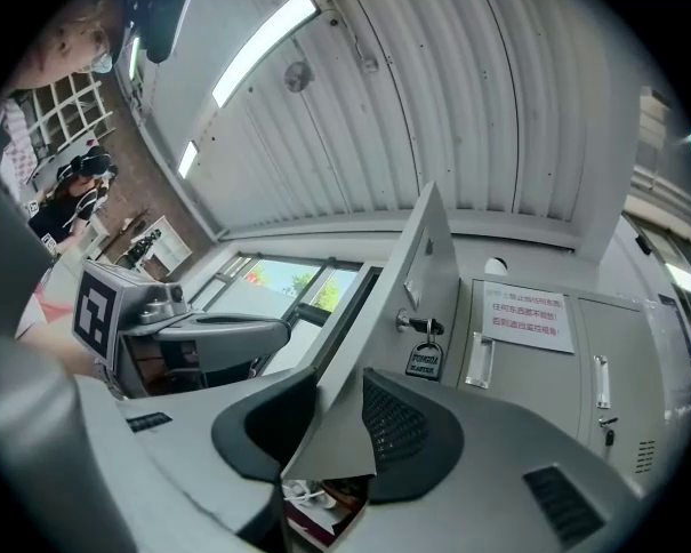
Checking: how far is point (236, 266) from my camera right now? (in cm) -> 300.7 centimeters.
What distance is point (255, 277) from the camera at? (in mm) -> 2403 millimeters.
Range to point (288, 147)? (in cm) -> 143.5 centimeters.
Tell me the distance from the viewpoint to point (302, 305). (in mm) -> 1500 millimeters.
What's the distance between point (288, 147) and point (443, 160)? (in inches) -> 55.0 inches.
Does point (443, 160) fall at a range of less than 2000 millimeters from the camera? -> Yes.
